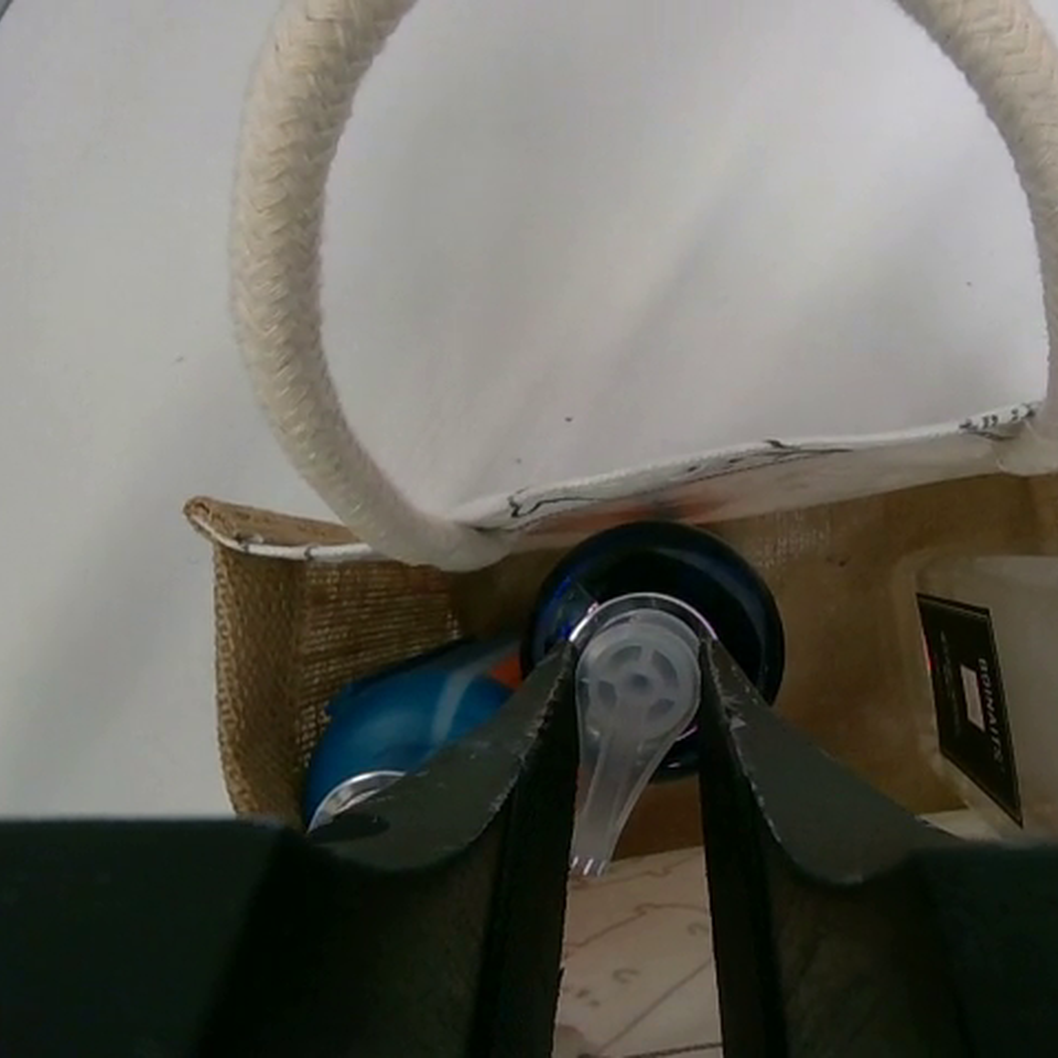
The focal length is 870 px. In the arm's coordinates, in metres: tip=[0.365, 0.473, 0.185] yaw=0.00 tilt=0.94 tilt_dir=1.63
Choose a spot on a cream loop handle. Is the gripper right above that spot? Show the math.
Cream loop handle: at (322, 45)
Spot straight below the gripper: (637, 653)
Gap right in the picture ~ -0.026 m
Gap up in the picture ~ 0.063 m
Picture right, in the arm's axes = (cos(yaw), sin(yaw)) = (cos(0.00), sin(0.00)) = (1.000, 0.000)
Picture up, in the arm's axes = (-sin(yaw), cos(yaw)) = (0.000, 1.000)
Move = gap right * picture right + gap up * picture up = -0.026 * (1.000, 0.000) + 0.063 * (0.000, 1.000) = (-0.026, 0.063) m
New position = tip + move = (0.365, 0.473) + (-0.026, 0.063) = (0.339, 0.536) m
Length of the move = sqrt((-0.026)**2 + 0.063**2) = 0.068 m
Lined up (within 0.02 m)? 0.068 >= 0.02, so no
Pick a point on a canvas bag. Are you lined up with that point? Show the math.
Canvas bag: at (827, 556)
Spot straight below the gripper: (637, 653)
Gap right in the picture ~ 0.054 m
Gap up in the picture ~ 0.024 m
Picture right, in the arm's axes = (cos(yaw), sin(yaw)) = (cos(0.00), sin(0.00)) = (1.000, 0.000)
Picture up, in the arm's axes = (-sin(yaw), cos(yaw)) = (0.000, 1.000)
Move = gap right * picture right + gap up * picture up = 0.054 * (1.000, 0.000) + 0.024 * (0.000, 1.000) = (0.054, 0.024) m
New position = tip + move = (0.365, 0.473) + (0.054, 0.024) = (0.419, 0.497) m
Length of the move = sqrt(0.054**2 + 0.024**2) = 0.059 m
Lined up (within 0.02 m)? 0.059 >= 0.02, so no
